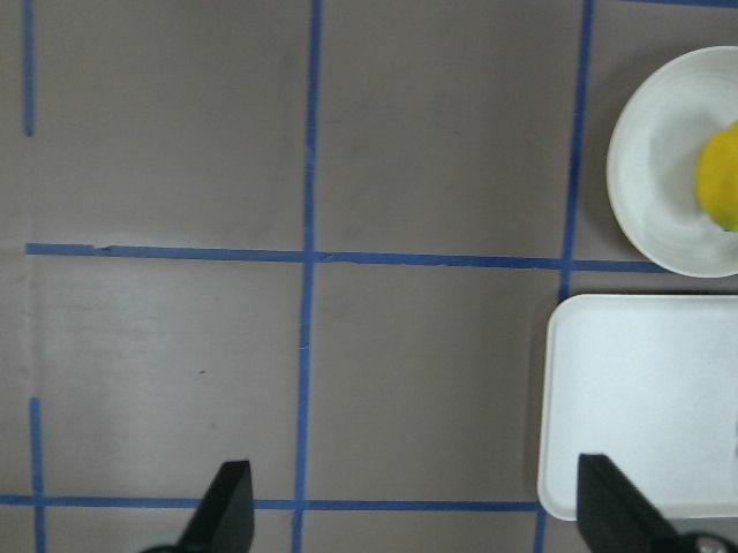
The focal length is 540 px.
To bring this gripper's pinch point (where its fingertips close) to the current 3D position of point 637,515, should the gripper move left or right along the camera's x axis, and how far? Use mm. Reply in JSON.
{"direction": "right", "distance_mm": 45}

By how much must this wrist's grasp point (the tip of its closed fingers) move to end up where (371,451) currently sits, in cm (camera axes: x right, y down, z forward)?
(-1.1, 10.7, 35.1)

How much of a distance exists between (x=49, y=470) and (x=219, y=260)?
25.8 cm

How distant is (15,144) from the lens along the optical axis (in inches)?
18.22

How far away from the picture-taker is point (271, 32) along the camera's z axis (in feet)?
1.503

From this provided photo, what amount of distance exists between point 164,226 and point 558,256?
14.11 inches

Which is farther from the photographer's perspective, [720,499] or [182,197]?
[720,499]

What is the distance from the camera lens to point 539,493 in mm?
512

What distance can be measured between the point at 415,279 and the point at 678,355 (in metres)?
0.262

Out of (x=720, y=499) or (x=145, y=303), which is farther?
(x=720, y=499)

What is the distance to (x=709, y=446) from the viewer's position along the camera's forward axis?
521mm

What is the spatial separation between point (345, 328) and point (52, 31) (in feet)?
1.176

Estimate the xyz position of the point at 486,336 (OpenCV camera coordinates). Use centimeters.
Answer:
(10.8, 5.5, 50.1)

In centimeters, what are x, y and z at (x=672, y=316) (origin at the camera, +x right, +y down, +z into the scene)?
(28.4, 3.6, 50.3)

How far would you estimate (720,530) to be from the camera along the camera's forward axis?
0.537 meters

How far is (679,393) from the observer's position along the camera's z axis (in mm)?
513

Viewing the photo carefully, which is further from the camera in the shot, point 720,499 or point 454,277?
point 720,499

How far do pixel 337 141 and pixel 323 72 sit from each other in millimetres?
60

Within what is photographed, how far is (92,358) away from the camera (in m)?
0.489

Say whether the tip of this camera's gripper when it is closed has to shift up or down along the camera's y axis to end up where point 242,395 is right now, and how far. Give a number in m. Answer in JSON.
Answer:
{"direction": "down", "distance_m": 0.052}

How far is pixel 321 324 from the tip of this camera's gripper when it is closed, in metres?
0.338

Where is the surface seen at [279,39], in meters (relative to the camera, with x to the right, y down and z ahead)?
(-0.078, -0.205, 0.459)

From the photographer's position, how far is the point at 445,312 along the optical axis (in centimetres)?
49.6

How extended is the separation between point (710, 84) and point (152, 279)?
0.527 m

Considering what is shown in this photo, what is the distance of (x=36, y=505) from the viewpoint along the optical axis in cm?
50.4
